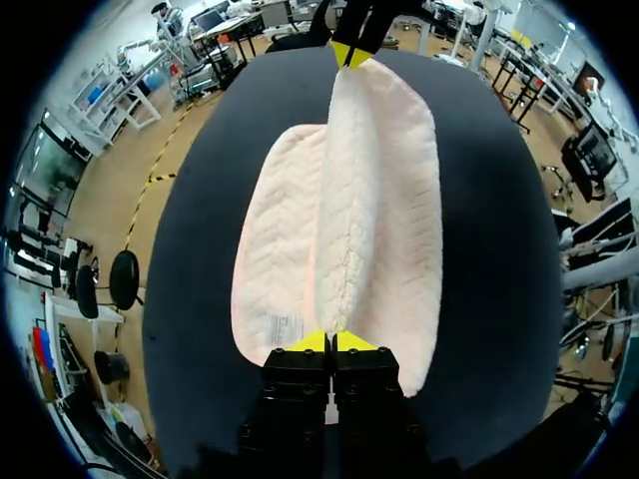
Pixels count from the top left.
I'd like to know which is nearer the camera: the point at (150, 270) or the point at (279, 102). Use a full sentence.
Between the point at (150, 270) and the point at (279, 102), the one closer to the camera is the point at (150, 270).
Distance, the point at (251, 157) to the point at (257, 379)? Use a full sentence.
The distance of the point at (251, 157) from the point at (257, 379) is about 29.0 cm.
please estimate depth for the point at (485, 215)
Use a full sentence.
The range from the camera to the point at (485, 215) is 22.8 cm.
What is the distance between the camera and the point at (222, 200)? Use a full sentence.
Along the camera's viewing axis, the point at (222, 200) is 25.5 cm out.
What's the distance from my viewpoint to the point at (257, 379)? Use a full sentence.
The point at (257, 379) appears at a camera distance of 19.1 cm.
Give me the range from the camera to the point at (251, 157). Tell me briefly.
The depth of the point at (251, 157) is 27.2 cm.
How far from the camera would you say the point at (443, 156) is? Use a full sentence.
Seen from the camera, the point at (443, 156) lies at a depth of 25.6 cm.
